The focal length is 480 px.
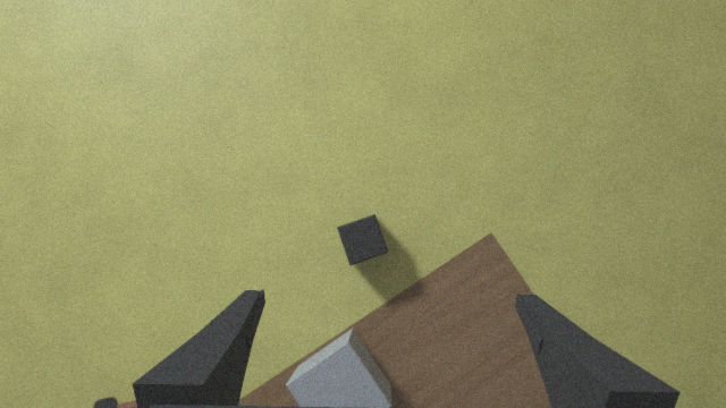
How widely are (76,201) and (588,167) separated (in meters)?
0.487

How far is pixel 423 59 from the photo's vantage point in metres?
0.458

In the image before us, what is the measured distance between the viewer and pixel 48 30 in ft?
1.557

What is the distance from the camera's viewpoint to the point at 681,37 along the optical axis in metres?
0.450

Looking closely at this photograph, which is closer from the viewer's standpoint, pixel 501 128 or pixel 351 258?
pixel 351 258

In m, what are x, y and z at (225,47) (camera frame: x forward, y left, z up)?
(0.466, 0.135, 0.154)

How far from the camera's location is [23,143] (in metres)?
0.466

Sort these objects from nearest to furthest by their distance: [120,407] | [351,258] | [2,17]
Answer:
[351,258]
[120,407]
[2,17]

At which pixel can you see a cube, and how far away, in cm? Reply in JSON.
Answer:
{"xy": [362, 239], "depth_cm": 41.0}

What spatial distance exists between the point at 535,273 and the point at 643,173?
13.7cm

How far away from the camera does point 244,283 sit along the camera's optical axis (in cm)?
44.7

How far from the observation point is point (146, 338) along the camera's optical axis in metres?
0.446

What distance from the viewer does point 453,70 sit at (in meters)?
0.456

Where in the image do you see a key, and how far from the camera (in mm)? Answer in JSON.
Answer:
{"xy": [114, 404], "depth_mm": 439}

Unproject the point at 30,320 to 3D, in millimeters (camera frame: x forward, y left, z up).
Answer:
(451, 316, -110)

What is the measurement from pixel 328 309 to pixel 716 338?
0.350 metres

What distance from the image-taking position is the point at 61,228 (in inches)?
18.01

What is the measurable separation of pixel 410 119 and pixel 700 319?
0.319 m

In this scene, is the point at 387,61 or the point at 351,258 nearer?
the point at 351,258
